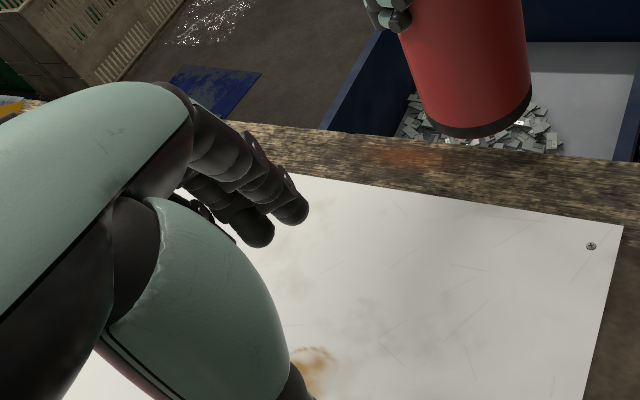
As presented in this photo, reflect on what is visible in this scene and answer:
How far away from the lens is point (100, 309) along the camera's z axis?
0.248 feet

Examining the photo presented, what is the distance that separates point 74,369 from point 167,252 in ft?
0.074

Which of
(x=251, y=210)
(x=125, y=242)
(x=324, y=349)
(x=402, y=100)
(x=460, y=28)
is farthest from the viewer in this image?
(x=402, y=100)

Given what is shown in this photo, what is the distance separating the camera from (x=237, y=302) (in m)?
0.094

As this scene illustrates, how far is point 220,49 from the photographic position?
217.4 cm

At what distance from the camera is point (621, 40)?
0.812 m

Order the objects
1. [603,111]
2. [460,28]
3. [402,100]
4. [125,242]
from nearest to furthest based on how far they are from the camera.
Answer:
[125,242]
[460,28]
[603,111]
[402,100]

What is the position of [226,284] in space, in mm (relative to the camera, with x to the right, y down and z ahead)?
(-16, 15, 93)

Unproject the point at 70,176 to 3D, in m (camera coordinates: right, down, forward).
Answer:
(-0.037, -0.003, 0.079)

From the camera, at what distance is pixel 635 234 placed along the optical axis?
341 mm

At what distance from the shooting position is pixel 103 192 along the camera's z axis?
0.275 ft

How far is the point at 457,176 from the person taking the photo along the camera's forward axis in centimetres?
42.0

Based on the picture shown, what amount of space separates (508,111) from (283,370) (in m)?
0.302

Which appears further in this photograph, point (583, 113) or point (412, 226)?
point (583, 113)

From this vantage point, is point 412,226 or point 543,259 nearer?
point 543,259

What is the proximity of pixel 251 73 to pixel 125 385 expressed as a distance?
1.677m

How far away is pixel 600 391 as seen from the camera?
0.295m

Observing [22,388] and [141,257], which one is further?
[141,257]

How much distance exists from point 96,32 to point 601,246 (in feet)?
7.409

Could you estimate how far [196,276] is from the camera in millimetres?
89

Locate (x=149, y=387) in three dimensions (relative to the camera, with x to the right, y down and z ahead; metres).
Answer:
(-0.030, 0.033, 0.094)

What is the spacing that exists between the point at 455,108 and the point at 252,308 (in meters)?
0.289

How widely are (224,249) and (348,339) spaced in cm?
29.0
